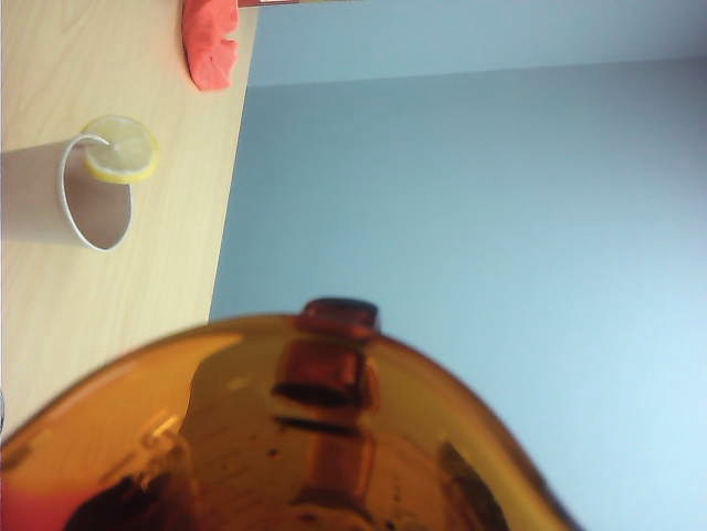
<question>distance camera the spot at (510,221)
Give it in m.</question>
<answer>around 2.00m</answer>
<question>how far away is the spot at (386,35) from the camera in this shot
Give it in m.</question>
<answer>around 2.22m</answer>
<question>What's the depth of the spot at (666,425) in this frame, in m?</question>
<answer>around 1.62m</answer>
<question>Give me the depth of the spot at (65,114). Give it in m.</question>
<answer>around 0.44m</answer>
